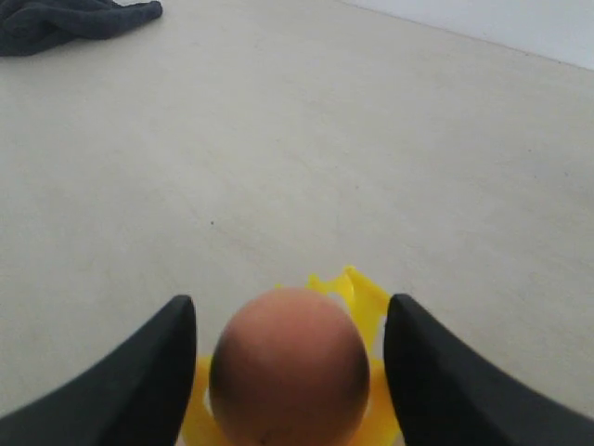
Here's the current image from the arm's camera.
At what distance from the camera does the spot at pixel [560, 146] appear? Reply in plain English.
That's 29.1 centimeters.
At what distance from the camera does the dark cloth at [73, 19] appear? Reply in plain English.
That's 47.2 centimeters.
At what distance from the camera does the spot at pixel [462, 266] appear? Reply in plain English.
That's 21.6 centimeters.
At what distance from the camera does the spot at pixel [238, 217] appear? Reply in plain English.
That's 25.2 centimeters.
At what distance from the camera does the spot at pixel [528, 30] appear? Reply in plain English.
That's 41.0 centimeters.
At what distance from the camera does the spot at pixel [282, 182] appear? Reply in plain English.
That's 27.6 centimeters.
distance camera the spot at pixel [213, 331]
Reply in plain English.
Somewhere near 19.4 centimeters.
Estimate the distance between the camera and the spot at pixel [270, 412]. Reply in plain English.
About 10.0 centimeters from the camera.
